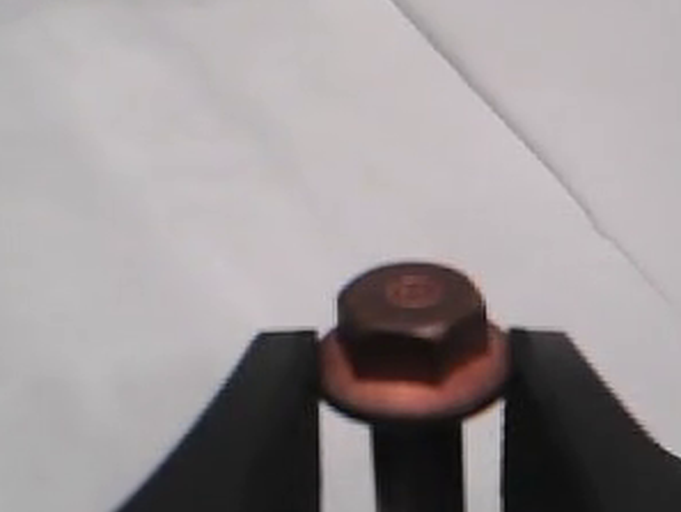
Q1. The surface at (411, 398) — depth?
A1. About 10.9 cm.

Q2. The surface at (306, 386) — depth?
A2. About 10.6 cm.

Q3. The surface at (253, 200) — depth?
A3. About 63.5 cm.

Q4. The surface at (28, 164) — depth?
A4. About 55.7 cm.

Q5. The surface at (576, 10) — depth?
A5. About 80.4 cm.

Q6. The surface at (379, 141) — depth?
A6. About 74.9 cm.

